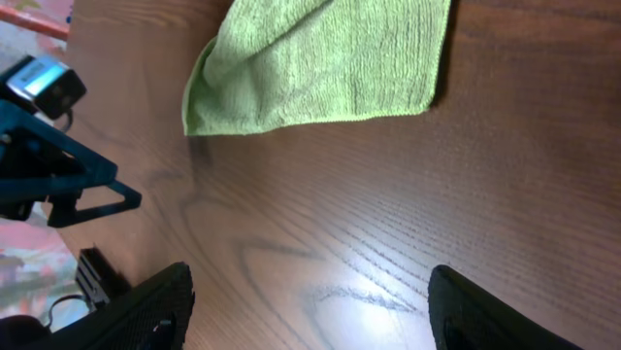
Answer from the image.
**Which has the larger distance to the camera, point <613, 224> or point <250, 273>?**
point <250, 273>

**Which has the larger distance to the camera, point <269, 90> or point <143, 287>?**
point <269, 90>

**Which has the larger distance to the camera, point <536, 179> or point <393, 229>?**
point <393, 229>

**Taking depth into account, what's the distance between point <536, 179> and point <143, 287> (millimetres)? Roughly is fine. Don't use digits.**
one hundred ninety-five millimetres

**Checking: how far is point <41, 263> from my camera right now (millimetres)? Roughly is fine. Don't use digits.**
nine hundred eighty-six millimetres

